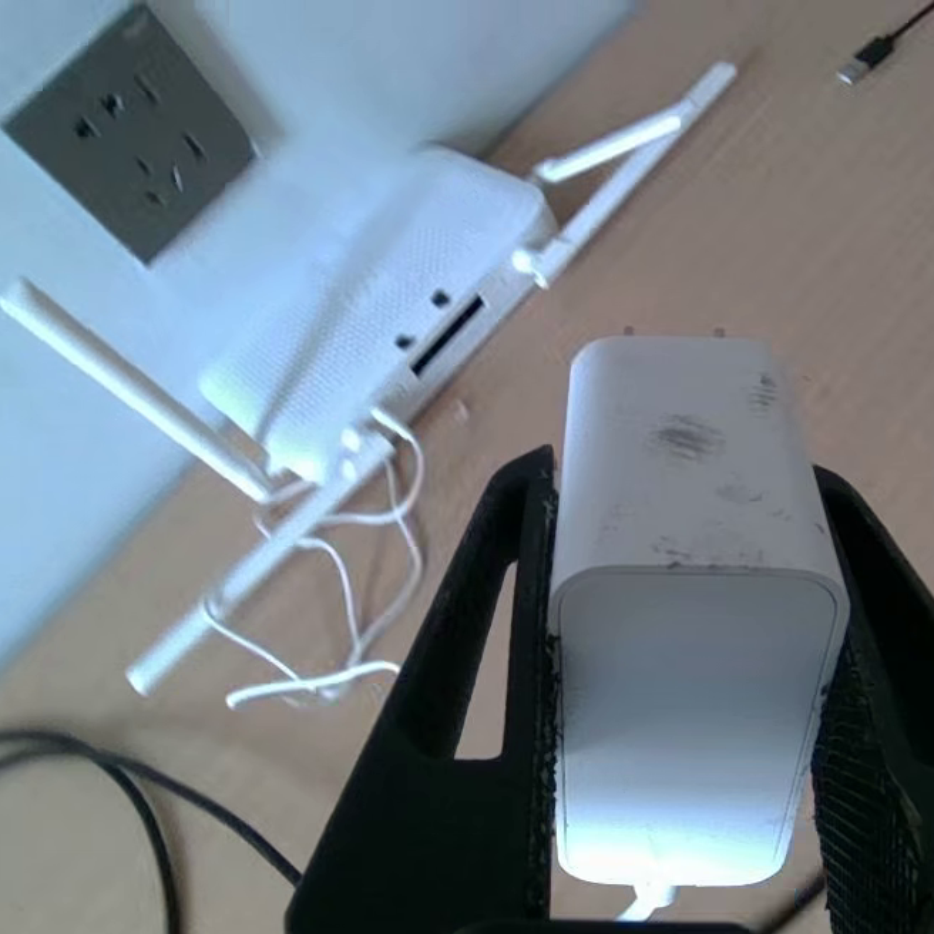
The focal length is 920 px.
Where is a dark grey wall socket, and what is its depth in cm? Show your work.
Position in the image: (133, 130)
Edge pixels: (73, 195), (203, 75)
Size in the image = √((203 − 73)² + (195 − 75)²) = 177 px
True size ≈ 8.4 cm
Depth = focal length × true size ÷ size in the image = 920 × 8.4 ÷ 177 = 43.7 cm
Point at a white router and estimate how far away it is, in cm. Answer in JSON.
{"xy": [376, 305], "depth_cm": 48.6}
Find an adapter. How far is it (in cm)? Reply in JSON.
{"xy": [684, 570], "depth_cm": 8.4}
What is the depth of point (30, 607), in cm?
51.6
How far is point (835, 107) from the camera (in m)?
0.472
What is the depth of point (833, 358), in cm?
40.2
